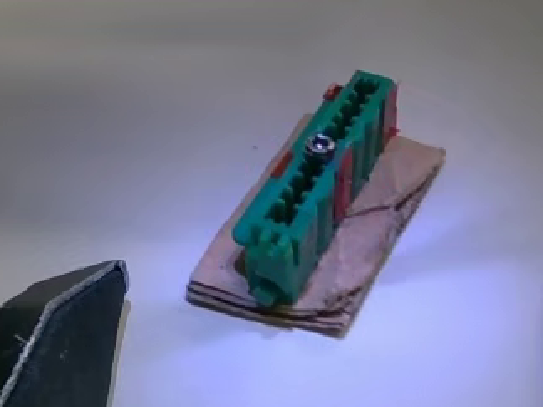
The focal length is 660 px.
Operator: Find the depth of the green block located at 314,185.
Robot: 10.4 cm from the camera.
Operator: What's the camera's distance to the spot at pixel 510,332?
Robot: I'd estimate 10.2 cm.
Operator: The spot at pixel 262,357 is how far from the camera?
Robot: Looks like 10.1 cm.
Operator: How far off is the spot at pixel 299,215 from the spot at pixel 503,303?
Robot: 3.7 cm or so.
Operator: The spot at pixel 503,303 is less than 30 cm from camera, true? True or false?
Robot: True.
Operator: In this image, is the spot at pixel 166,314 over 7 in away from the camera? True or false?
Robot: False.
